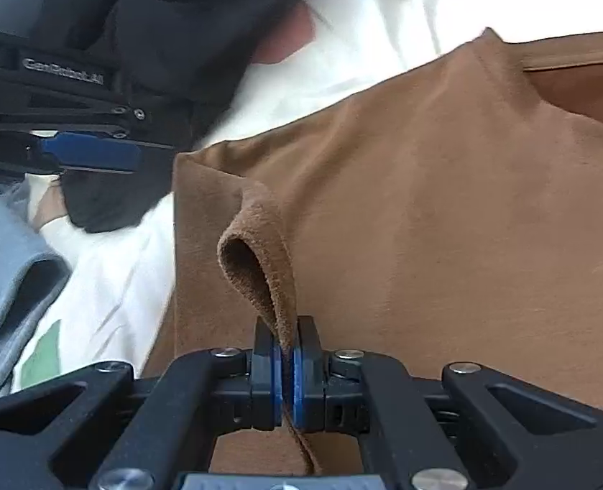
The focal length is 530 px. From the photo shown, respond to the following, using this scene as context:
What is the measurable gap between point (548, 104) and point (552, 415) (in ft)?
0.73

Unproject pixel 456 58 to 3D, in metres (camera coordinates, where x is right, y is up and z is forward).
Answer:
(0.090, 0.106, 0.284)

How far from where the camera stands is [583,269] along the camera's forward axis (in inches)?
7.85

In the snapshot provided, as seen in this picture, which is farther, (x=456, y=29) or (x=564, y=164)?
(x=456, y=29)

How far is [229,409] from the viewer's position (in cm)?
9.3

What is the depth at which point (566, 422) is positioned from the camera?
0.240 ft

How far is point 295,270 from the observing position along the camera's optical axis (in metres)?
0.26

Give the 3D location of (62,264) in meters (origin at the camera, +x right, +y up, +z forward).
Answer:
(-0.169, -0.016, 0.352)

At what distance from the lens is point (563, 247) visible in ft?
0.68

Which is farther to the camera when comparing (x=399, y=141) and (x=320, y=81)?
(x=320, y=81)

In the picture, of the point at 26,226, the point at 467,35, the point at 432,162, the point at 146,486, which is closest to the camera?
the point at 146,486

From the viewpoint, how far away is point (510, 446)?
6.6 centimetres

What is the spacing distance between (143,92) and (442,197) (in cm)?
20.3

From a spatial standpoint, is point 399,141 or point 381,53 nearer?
point 399,141

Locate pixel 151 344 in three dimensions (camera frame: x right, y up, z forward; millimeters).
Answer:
(-80, -54, 274)

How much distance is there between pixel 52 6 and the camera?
0.39 meters

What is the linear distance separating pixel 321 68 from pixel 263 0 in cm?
5.8

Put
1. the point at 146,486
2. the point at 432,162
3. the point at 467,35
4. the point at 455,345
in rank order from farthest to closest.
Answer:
the point at 467,35 → the point at 432,162 → the point at 455,345 → the point at 146,486

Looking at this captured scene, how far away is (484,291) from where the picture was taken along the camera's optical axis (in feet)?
0.70

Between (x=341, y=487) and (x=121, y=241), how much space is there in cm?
30.8

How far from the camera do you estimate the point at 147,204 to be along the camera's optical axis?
33.7 centimetres

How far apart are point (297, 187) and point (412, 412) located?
21.4 cm

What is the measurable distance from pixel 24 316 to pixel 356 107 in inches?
10.63
